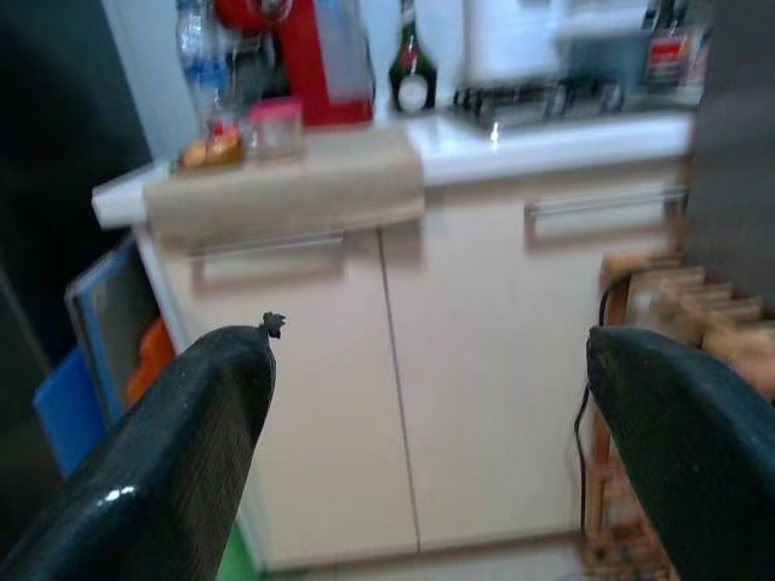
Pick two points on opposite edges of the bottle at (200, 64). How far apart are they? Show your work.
Real size: about 6.5 cm
Edge pixels: (182, 69), (227, 58)
Size in pixels = sqrt((227 - 182)^2 + (69 - 58)^2) = 46 px
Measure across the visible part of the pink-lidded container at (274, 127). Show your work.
Real size: about 5.9 cm
Edge pixels: (253, 130), (302, 125)
Size in pixels = sqrt((302 - 253)^2 + (130 - 125)^2) = 49 px
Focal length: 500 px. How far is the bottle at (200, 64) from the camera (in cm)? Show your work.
Distance from the camera = focal length * real size / size in pixels = 500 * 6.5 / 46 = 70.7 cm
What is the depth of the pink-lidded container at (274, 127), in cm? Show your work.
Distance from the camera = focal length * real size / size in pixels = 500 * 5.9 / 49 = 60.2 cm
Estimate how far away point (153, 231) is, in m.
0.610
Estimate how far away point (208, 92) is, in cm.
70.0
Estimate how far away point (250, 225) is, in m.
0.592
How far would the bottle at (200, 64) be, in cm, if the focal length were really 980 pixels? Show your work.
Distance from the camera = focal length * real size / size in pixels = 980 * 6.5 / 46 = 138.5 cm
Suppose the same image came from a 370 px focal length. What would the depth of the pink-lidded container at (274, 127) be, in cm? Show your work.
Distance from the camera = focal length * real size / size in pixels = 370 * 5.9 / 49 = 44.6 cm
